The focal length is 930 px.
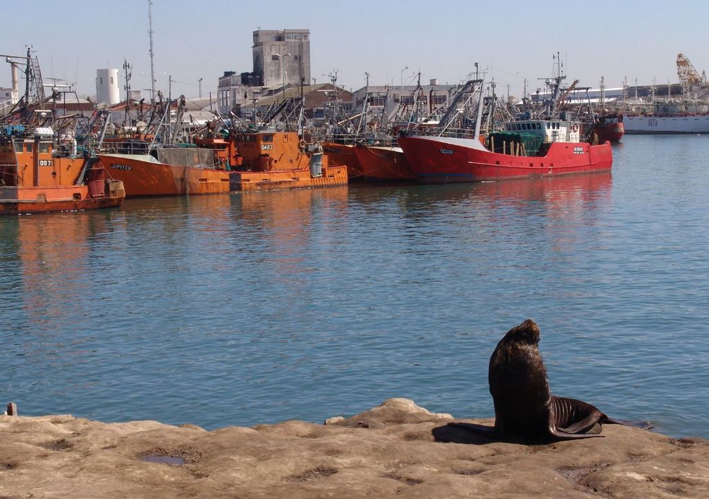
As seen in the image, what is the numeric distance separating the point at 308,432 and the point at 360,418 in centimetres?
83

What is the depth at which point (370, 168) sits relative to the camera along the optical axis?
57.2 metres

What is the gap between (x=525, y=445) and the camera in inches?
348

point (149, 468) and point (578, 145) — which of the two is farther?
point (578, 145)

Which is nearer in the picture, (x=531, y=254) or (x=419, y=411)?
(x=419, y=411)

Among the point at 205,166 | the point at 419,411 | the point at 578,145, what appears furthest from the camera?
the point at 578,145

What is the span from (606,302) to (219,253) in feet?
44.2

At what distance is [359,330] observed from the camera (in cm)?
1806

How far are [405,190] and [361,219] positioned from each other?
13521 mm

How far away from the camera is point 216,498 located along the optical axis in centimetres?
704

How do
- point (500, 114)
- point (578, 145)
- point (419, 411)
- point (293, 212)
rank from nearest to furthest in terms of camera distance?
1. point (419, 411)
2. point (293, 212)
3. point (578, 145)
4. point (500, 114)

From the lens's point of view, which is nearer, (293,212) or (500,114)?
(293,212)

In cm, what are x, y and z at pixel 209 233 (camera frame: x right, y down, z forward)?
(-536, -58, 3438)

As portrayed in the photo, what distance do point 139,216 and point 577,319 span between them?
2566 centimetres

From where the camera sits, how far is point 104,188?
138ft

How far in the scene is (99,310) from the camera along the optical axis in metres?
20.9

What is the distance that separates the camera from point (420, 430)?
9.47 metres

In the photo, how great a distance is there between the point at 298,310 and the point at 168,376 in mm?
5576

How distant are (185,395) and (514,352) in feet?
21.9

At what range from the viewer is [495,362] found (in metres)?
9.02

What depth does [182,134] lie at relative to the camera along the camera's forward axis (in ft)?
189

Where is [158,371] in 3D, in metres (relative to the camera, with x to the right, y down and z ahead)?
(-3.26, 2.03, 15.52)

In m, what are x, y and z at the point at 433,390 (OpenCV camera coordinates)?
(1.19, 2.13, 14.05)
